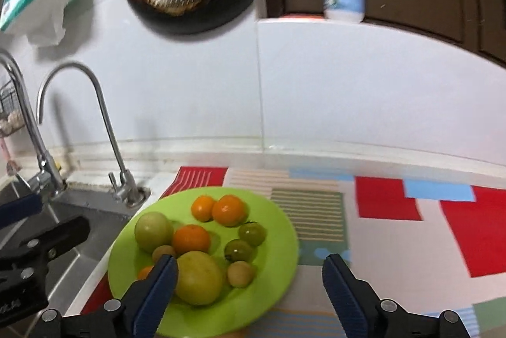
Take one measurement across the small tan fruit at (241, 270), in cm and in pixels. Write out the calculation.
Real size ≈ 2.6 cm
Edge pixels: (241, 261), (241, 288)
Apparent size = 288 − 261 = 27 px
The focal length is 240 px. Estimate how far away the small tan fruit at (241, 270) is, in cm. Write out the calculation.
Distance from the camera = focal length × real size / apparent size = 240 × 2.6 / 27 = 23.1 cm
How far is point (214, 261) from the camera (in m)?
0.21
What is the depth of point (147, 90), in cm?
36.6
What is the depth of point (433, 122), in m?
0.29
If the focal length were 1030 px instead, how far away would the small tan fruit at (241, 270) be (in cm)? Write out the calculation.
Distance from the camera = focal length × real size / apparent size = 1030 × 2.6 / 27 = 99.2 cm
